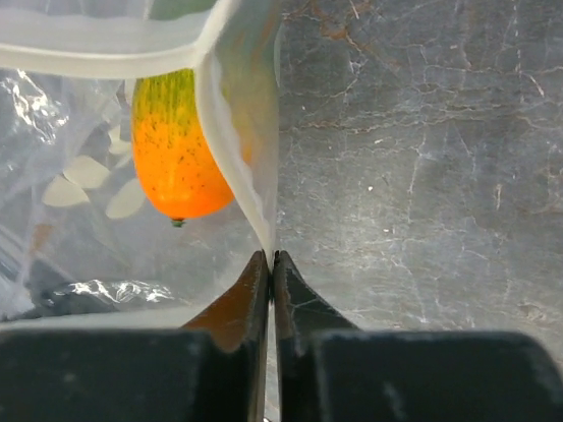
So how far away from us is pixel (164,202) in this picture? No need to be exact. 16 cm.
So how far away from us is pixel (285,81) in this picture? No need to be exact. 24 cm.
So how far away from us is pixel (344,58) in this picture? No need to be exact. 22 cm.
So how far away from us is pixel (480,207) in this picture? No need to be exact. 20 cm.
So how far away from us is pixel (416,286) in this picture? No need to be exact. 23 cm.
So how far away from us is pixel (434,280) in this picture? No need to be exact. 22 cm.
Could you estimate how far pixel (462,324) is from the camera? No need to be exact. 22 cm.
